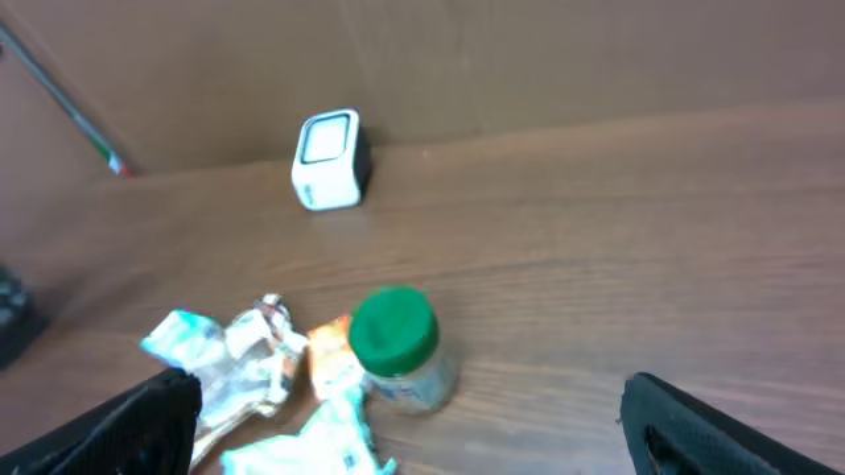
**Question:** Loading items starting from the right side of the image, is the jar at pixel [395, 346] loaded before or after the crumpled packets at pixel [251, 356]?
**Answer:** before

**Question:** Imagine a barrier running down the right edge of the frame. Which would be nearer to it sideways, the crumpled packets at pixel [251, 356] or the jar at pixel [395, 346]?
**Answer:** the jar

